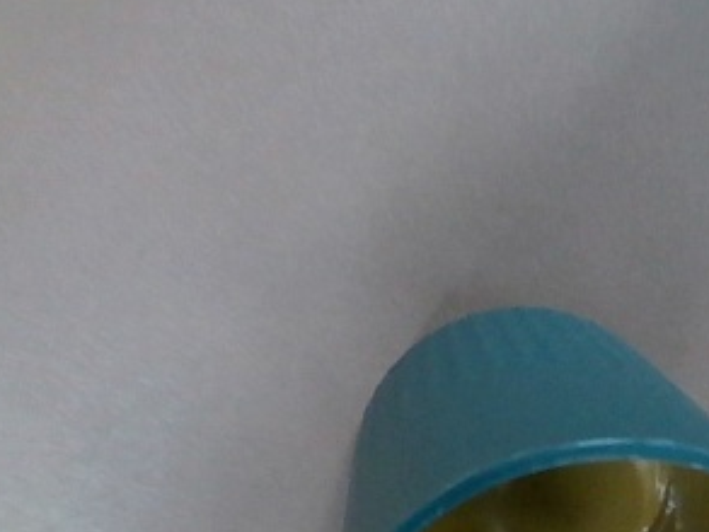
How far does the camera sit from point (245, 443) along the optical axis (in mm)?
239

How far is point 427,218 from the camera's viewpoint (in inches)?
8.99

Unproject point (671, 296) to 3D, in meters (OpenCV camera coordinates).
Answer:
(0.078, 0.007, 0.226)

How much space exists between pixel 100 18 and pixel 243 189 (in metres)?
0.05

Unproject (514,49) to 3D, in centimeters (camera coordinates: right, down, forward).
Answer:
(3.8, -5.2, 22.2)

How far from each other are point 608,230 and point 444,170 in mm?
43

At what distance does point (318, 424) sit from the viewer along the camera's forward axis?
0.24m

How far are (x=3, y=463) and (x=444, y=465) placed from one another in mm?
157

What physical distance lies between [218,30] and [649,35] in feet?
0.34

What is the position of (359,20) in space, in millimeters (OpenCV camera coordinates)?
(1, -59, 224)

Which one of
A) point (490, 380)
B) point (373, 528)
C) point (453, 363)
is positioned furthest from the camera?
point (453, 363)

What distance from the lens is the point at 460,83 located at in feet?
0.73

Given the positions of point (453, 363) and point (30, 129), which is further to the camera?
point (30, 129)

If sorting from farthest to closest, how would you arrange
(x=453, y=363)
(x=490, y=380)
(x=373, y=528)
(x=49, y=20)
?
(x=49, y=20) → (x=453, y=363) → (x=490, y=380) → (x=373, y=528)

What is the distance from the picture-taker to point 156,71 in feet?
0.75

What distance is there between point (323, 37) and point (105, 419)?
0.11m

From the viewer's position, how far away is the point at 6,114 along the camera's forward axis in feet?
0.76

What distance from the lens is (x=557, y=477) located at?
0.689 ft

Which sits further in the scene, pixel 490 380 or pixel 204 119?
pixel 204 119

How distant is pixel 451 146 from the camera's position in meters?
0.23

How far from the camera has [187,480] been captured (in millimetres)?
241

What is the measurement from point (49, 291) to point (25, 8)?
0.226ft

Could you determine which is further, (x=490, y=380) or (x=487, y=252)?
(x=487, y=252)
